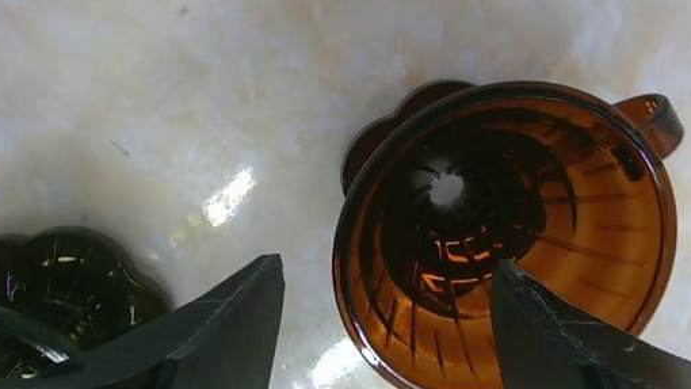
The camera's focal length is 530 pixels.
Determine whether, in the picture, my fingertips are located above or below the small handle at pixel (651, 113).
Below.
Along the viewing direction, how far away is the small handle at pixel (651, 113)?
~6.5 inches.
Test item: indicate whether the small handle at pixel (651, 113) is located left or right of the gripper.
Right.
